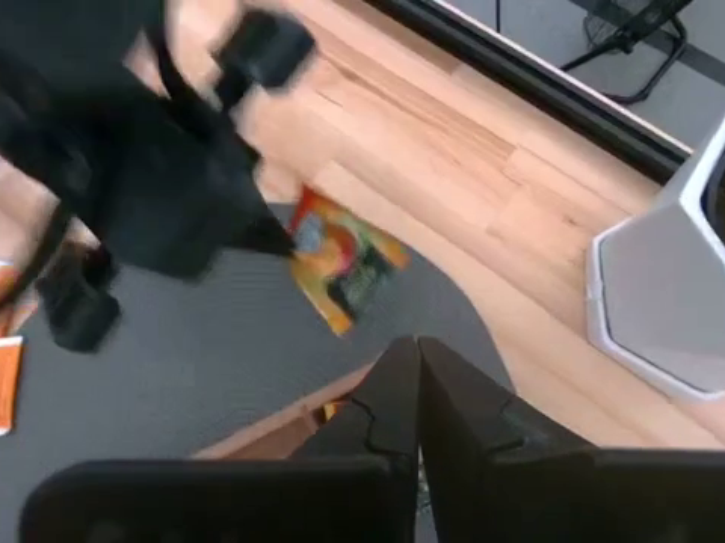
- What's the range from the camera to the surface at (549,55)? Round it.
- 132 cm from the camera.
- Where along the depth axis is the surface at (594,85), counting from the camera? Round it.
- I'd estimate 130 cm.
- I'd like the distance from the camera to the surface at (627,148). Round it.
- It's roughly 35 cm from the lens.
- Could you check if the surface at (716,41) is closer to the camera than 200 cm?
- yes
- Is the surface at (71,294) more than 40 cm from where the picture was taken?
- no
